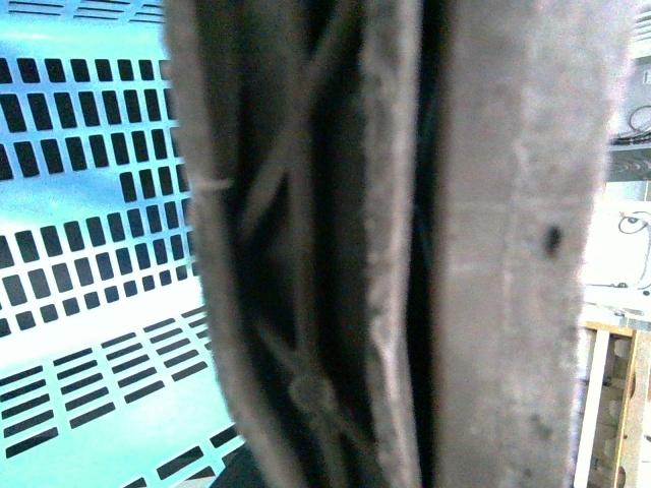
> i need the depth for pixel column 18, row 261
248 millimeters.
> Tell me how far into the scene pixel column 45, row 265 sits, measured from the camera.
258 millimeters.
